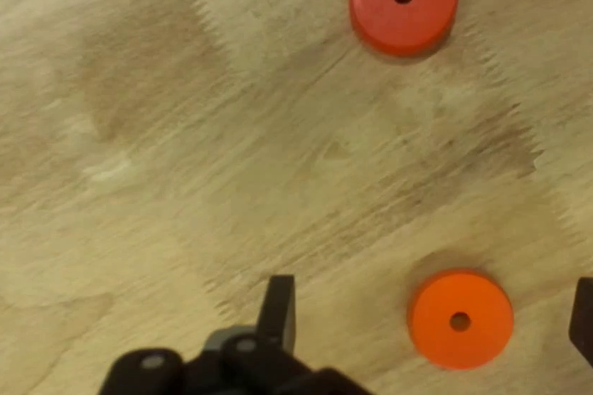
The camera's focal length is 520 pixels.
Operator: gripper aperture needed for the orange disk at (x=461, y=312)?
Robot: 3.5 centimeters.
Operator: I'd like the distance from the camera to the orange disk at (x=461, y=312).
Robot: 18.2 centimeters.
